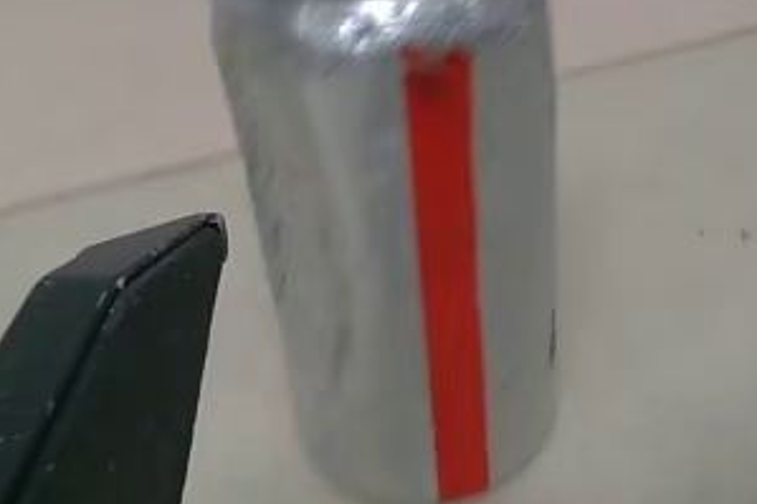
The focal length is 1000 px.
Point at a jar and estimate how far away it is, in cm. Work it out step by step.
Pixel: (398, 254)
Endpoints: (250, 188), (555, 127)
Span in the image = √((555 - 250)² + (188 - 127)²) = 311 px
Actual span ≈ 5.1 cm
Depth = focal length · actual span / span in the image = 1000 · 5.1 / 311 = 16.4 cm
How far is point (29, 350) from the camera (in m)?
0.07
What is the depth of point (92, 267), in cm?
8.1
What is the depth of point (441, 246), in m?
0.16
